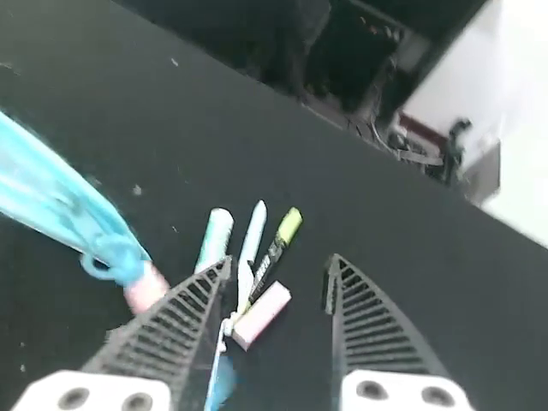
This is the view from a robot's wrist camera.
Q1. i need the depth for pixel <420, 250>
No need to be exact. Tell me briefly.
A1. Along the camera's viewing axis, pixel <420, 250> is 42cm out.

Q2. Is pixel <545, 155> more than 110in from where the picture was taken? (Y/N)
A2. N

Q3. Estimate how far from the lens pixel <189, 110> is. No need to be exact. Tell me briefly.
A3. Pixel <189, 110> has a depth from the camera of 44cm.

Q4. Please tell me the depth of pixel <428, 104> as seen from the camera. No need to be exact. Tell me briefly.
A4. Along the camera's viewing axis, pixel <428, 104> is 163cm out.

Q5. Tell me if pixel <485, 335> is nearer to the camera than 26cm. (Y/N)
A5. N

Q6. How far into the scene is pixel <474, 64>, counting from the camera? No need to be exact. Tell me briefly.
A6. The z-distance from the camera to pixel <474, 64> is 142cm.

